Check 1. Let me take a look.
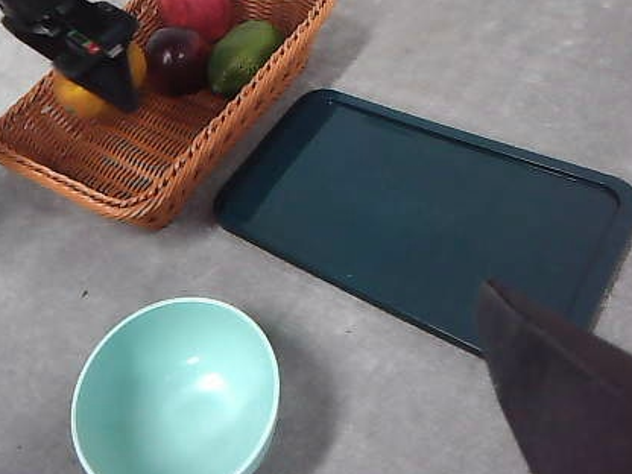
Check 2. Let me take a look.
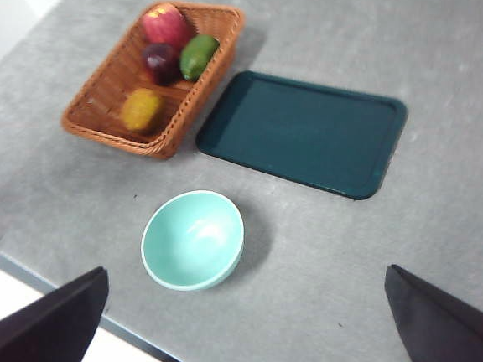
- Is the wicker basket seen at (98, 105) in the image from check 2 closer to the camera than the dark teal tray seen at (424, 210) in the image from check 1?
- no
